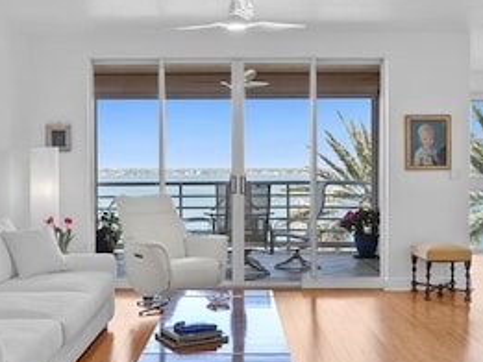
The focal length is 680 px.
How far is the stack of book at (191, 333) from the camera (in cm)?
346.1
